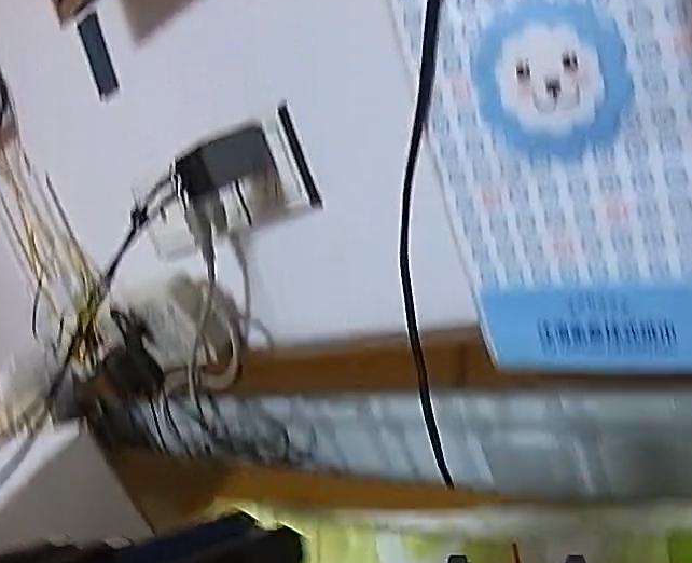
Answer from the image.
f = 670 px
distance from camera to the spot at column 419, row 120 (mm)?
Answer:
334 mm or so.
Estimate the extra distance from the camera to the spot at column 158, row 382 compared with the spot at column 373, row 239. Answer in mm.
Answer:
It's 222 mm farther away.
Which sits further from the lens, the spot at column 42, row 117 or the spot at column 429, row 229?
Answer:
That would be the spot at column 42, row 117.
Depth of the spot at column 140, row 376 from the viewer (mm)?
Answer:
It's about 745 mm away.
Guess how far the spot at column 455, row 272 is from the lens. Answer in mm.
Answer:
Roughly 469 mm from the viewpoint.
